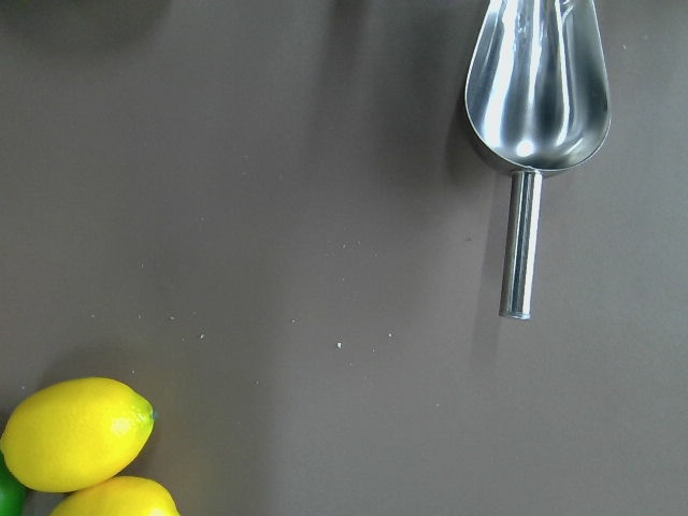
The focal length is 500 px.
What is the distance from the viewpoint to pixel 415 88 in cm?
36.1

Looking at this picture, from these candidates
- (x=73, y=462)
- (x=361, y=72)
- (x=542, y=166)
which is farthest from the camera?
(x=361, y=72)

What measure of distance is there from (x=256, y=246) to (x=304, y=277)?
0.135 feet

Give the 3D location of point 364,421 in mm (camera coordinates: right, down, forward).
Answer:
(14, 119, 359)

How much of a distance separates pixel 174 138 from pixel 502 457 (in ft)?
1.084

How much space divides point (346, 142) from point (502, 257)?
0.462ft

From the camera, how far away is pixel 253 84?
356mm

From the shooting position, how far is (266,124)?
35.6 cm

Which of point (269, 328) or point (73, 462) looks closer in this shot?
point (73, 462)

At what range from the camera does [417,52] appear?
361 millimetres

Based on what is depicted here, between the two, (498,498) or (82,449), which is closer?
(82,449)

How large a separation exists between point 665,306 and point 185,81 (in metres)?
0.387

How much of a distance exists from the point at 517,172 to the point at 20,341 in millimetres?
359

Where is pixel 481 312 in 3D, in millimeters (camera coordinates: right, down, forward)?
(99, 41, 362)

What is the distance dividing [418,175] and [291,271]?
0.377 feet

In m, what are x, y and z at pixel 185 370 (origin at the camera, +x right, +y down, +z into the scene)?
(-0.114, 0.081, 0.354)

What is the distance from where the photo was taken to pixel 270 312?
0.356 m

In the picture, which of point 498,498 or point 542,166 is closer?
point 542,166

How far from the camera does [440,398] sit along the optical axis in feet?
1.183

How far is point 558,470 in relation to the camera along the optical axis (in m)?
0.364

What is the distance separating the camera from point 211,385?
0.355 m

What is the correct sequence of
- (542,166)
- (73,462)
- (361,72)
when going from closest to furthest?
(73,462), (542,166), (361,72)

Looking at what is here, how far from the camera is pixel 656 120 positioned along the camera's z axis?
0.368m
